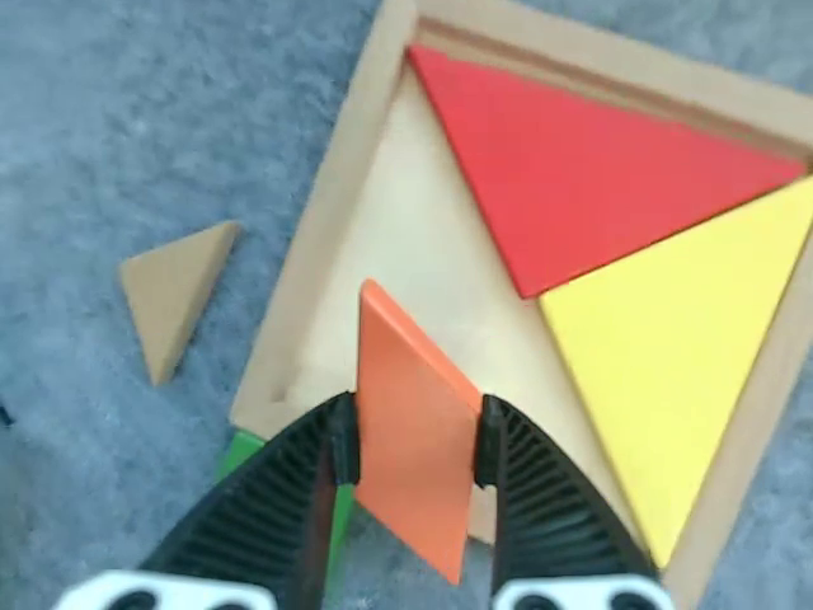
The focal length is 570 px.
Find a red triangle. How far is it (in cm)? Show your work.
Location: (579, 181)
Opposite edges: (554, 286), (608, 105)
Apparent size = √((608 - 554)² + (286 - 105)²) = 189 px
True size ≈ 4.3 cm
Distance from the camera = focal length · true size / apparent size = 570 · 4.3 / 189 = 13.0 cm
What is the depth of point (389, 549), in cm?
14.9
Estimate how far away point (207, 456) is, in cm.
15.7
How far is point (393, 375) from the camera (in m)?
0.110
